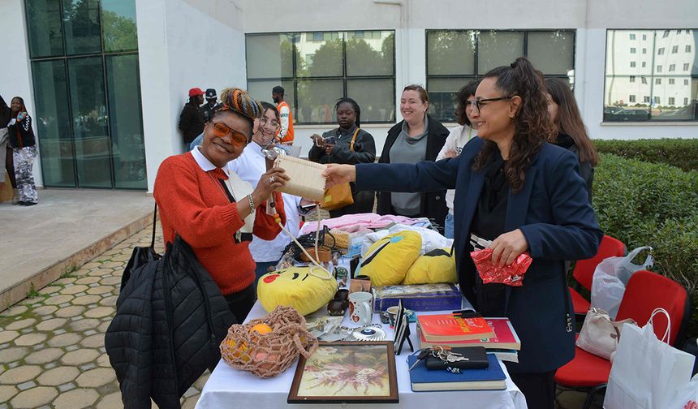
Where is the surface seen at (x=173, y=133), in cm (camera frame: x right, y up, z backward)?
(-308, 124, -884)

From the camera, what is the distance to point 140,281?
82.2 inches

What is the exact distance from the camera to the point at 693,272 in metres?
2.67

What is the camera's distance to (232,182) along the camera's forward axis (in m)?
2.43

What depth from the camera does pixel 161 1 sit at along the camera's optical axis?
8.47 m

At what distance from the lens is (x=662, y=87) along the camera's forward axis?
12.4 m

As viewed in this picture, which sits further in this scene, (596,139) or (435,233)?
(596,139)

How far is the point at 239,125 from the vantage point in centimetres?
228

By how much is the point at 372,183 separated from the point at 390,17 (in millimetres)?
10686

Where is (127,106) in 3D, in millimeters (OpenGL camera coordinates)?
(-4121, 1816, -9375)

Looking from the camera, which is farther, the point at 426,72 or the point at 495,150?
the point at 426,72

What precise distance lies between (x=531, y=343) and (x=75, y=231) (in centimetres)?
643

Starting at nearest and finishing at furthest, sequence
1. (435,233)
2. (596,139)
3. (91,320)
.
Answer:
1. (435,233)
2. (91,320)
3. (596,139)

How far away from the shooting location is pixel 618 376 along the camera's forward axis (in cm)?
223

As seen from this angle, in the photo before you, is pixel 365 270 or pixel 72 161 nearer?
pixel 365 270

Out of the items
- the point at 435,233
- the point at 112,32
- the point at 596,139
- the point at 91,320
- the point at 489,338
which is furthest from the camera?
the point at 596,139

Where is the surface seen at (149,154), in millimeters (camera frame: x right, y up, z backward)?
(-3545, 888, -8984)

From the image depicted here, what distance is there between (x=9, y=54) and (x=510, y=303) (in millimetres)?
10950

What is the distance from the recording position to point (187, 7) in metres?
9.34

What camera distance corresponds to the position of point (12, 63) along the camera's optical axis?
962cm

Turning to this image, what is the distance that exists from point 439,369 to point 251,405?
0.61 m

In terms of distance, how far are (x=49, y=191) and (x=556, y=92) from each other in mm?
9897

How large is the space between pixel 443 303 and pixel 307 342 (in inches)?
25.9
